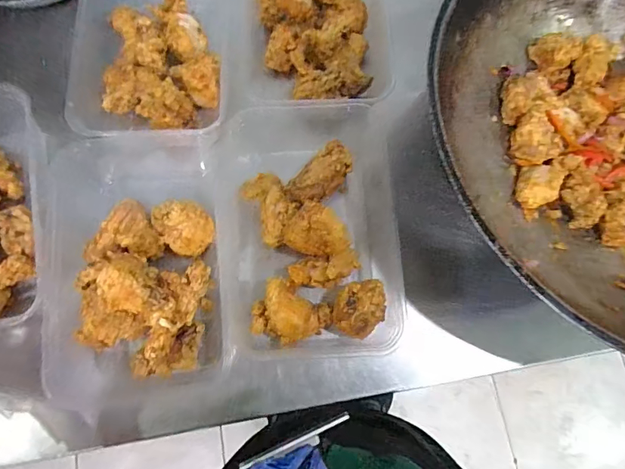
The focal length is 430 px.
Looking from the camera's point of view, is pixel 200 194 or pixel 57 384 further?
pixel 200 194

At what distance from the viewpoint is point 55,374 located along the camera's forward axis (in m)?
0.40

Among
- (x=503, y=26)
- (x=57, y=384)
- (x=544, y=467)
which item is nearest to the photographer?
(x=57, y=384)

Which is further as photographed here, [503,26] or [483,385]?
[483,385]

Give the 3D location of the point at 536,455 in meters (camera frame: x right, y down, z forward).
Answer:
(0.655, 0.647, 1.277)

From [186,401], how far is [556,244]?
396mm

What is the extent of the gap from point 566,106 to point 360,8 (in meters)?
0.26

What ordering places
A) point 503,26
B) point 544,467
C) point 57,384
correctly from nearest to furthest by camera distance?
point 57,384 → point 503,26 → point 544,467

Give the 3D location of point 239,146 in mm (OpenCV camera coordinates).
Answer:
(-76, -92, 455)

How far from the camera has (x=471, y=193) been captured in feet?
1.30

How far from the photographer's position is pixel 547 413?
50.99 inches

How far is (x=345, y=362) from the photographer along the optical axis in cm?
43.9

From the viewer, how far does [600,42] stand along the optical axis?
467 millimetres

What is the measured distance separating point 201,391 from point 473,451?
120.1 centimetres

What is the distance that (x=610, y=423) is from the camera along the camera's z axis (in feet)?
4.21

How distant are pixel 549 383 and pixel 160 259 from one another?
4.221ft

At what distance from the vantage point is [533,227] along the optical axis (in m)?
0.44

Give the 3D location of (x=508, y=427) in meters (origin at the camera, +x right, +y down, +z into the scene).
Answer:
(0.582, 0.573, 1.292)

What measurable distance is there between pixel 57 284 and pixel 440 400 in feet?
4.24

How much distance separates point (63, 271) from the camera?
16.15 inches

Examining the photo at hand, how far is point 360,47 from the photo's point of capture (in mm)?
494

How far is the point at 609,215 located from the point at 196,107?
0.45 meters
